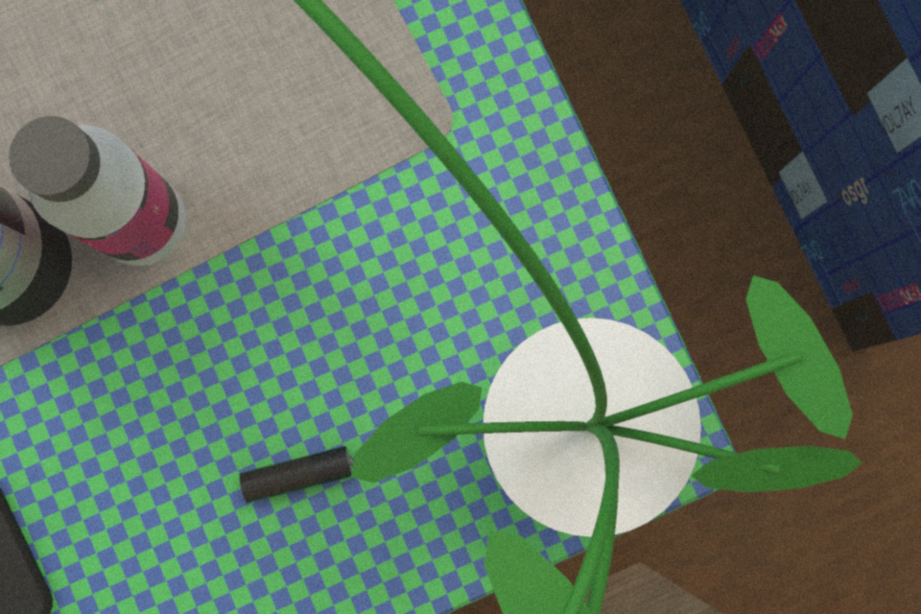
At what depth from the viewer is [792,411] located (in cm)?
127.6

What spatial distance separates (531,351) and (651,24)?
949mm

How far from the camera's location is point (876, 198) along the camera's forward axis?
105.8cm

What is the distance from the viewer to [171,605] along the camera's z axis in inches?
20.88

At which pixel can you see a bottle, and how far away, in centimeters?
(97, 190), 44.9 centimeters

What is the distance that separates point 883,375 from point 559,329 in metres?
0.920

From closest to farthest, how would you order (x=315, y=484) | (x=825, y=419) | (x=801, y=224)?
(x=825, y=419)
(x=315, y=484)
(x=801, y=224)

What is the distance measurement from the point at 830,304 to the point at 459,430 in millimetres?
968

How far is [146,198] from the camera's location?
48.3 cm

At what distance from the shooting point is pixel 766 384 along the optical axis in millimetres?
1280

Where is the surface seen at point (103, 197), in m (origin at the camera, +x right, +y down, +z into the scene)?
(-0.139, -0.043, 0.453)

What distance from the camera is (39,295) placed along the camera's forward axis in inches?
20.63

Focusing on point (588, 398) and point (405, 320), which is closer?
point (588, 398)

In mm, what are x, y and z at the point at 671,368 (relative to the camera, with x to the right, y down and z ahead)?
(84, 25, 465)

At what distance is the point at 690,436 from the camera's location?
46.2cm

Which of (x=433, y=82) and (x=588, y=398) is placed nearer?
(x=588, y=398)

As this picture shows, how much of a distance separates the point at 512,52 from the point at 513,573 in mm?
332

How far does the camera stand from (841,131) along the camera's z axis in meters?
1.069
